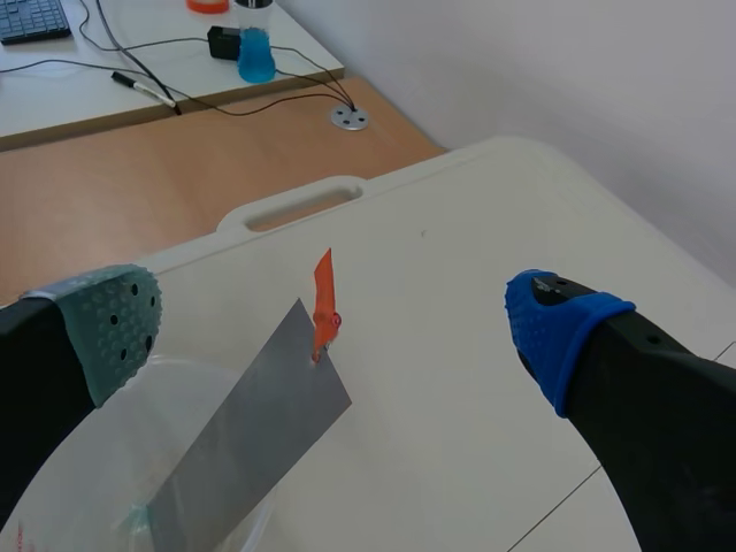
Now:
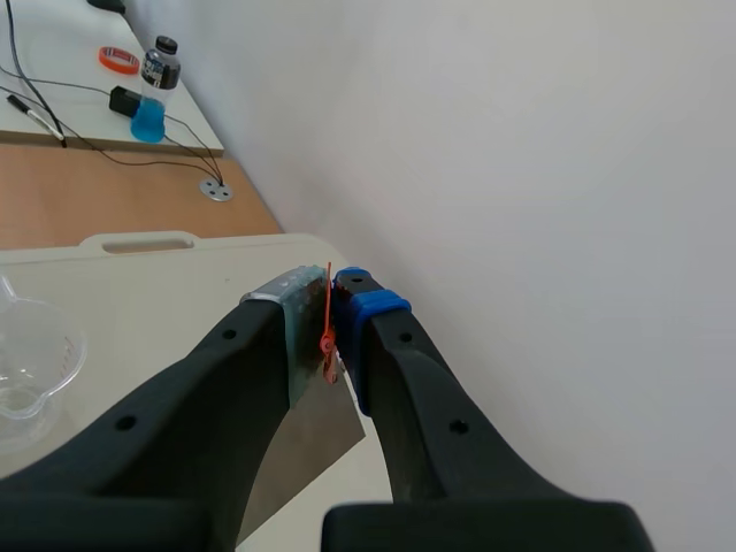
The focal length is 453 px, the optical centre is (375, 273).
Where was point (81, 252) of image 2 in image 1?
[222, 240]
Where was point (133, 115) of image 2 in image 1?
[238, 56]
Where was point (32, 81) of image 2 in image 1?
[129, 49]
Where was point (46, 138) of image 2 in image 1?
[159, 109]
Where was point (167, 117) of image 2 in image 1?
[273, 48]
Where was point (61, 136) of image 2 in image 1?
[172, 102]
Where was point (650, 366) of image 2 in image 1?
out of view
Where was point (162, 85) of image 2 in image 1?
[258, 5]
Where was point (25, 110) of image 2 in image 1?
[131, 85]
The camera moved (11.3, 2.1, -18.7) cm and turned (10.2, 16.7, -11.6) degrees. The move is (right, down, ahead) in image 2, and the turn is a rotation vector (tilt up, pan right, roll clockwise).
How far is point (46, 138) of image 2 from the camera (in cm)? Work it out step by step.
In image 1: (159, 109)
Lens distortion: small
Without the rotation = (159, 109) rotated by (-10.2, -16.7, 11.6) degrees = (25, 114)
Shift in y = 114 - 138 = -24 px
Pixels from centre = 114 - 273 = -159 px
Depth = (focal length * move down - pixels from centre * move ahead) / shift = (453 * 2.1 - (-159) * (-18.7)) / (-24) = (951.3 - 2973.3) / (-24) = -2022 / (-24) = 84.2 cm
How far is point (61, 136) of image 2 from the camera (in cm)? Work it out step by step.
In image 1: (172, 102)
Lens distortion: small
Without the rotation = (172, 102) rotated by (-10.2, -16.7, 11.6) degrees = (44, 112)
Shift in y = 112 - 136 = -24 px
Pixels from centre = 112 - 273 = -161 px
Depth = (focal length * move down - pixels from centre * move ahead) / shift = (453 * 2.1 - (-161) * (-18.7)) / (-24) = (951.3 - 3010.7) / (-24) = -2059.4 / (-24) = 85.8 cm
